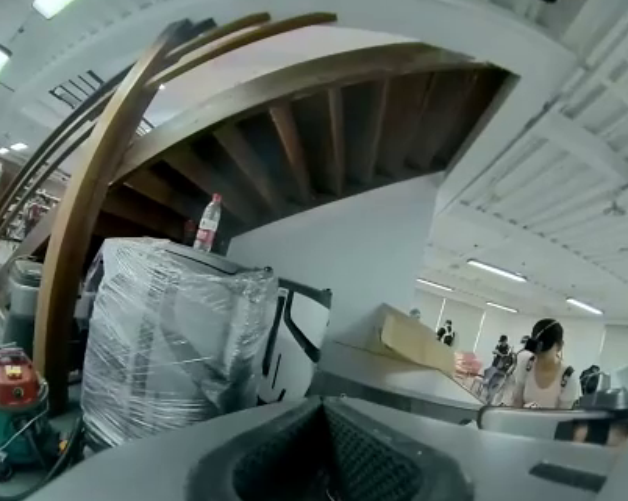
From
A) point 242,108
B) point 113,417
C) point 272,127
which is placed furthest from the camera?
point 272,127

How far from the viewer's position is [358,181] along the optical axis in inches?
80.02

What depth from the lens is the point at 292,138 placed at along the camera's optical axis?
130.5 cm

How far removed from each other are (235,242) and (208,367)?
1.582 metres

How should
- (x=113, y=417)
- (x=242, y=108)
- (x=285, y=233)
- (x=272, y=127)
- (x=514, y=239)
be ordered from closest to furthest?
(x=113, y=417)
(x=242, y=108)
(x=272, y=127)
(x=285, y=233)
(x=514, y=239)

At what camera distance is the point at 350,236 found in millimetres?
2043

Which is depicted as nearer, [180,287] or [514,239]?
[180,287]

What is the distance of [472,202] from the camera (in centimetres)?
251.9

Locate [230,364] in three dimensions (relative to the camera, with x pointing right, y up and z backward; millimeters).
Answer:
(-289, -383, -717)

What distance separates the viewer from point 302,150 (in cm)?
151.3

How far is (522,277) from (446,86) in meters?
3.760

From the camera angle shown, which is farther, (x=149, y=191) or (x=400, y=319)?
(x=400, y=319)

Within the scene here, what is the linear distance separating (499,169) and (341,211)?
5.073ft

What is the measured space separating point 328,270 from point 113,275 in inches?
61.73

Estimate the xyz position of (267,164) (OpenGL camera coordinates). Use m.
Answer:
(-0.301, 0.573, -1.532)

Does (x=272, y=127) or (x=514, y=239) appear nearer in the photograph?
(x=272, y=127)

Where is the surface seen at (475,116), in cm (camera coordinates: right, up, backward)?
(111.1, 97.7, -138.6)

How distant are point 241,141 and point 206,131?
10.25 inches

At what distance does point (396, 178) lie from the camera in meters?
2.051

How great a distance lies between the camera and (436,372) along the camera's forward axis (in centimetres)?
93.1

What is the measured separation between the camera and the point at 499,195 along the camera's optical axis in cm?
218.9

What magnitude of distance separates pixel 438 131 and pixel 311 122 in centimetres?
93.6

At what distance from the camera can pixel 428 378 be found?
80.2 cm
